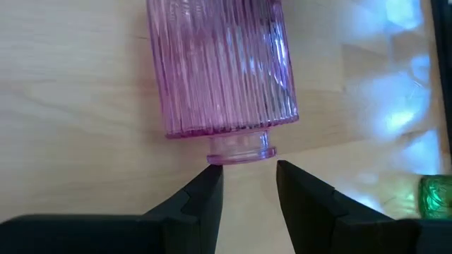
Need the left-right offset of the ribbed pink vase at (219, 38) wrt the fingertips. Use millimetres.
14 millimetres to the left
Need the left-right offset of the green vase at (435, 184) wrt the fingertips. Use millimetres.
258 millimetres to the right
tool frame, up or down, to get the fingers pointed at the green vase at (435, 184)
down
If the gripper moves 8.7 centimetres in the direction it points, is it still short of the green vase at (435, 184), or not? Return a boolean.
true
